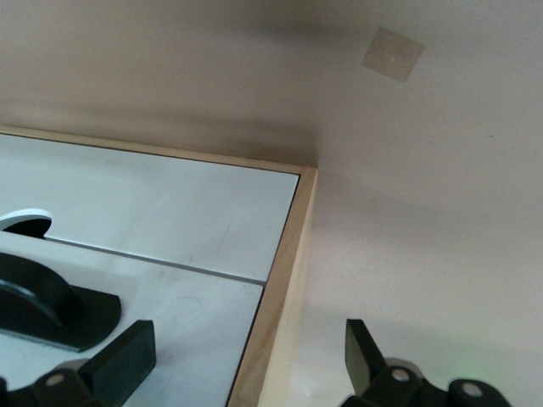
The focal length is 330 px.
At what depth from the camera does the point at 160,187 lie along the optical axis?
233mm

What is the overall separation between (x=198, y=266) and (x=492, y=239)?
0.228m

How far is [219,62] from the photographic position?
0.708 ft

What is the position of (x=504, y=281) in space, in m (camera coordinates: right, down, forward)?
(0.201, 0.066, 0.283)

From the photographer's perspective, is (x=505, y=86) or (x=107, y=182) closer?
(x=505, y=86)

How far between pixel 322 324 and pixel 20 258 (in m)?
0.316

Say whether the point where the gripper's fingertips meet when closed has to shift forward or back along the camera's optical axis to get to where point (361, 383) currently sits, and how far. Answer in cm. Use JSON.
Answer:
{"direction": "back", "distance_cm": 4.5}

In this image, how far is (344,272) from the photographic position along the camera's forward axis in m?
0.321

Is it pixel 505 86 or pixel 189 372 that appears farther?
pixel 505 86

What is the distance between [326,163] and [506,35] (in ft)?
0.415

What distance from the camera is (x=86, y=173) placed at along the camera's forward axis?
0.804 feet

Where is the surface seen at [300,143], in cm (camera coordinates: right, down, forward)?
(2.0, -4.5, 24.2)

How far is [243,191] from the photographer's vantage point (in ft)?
0.753

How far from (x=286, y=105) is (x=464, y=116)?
0.113 metres

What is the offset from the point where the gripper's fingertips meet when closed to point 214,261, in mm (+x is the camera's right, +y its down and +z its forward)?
(-22, -28, 19)

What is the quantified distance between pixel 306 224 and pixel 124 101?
0.169 m

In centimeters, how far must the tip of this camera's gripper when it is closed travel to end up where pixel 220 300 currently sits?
2.0

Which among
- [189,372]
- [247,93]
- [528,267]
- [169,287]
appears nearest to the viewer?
[189,372]

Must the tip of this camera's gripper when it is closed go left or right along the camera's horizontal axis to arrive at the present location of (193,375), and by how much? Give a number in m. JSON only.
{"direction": "left", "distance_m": 0.023}

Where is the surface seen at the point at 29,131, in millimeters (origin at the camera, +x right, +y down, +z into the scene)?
(-216, -65, 287)

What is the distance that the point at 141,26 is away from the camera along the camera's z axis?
0.212 metres

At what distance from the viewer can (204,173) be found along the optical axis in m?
0.246

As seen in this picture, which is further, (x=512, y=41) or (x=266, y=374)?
(x=512, y=41)

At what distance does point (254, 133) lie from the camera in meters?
0.244

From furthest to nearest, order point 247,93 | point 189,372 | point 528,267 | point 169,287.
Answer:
point 528,267 > point 247,93 > point 169,287 > point 189,372

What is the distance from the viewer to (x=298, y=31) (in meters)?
0.194

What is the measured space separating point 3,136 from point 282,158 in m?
0.244
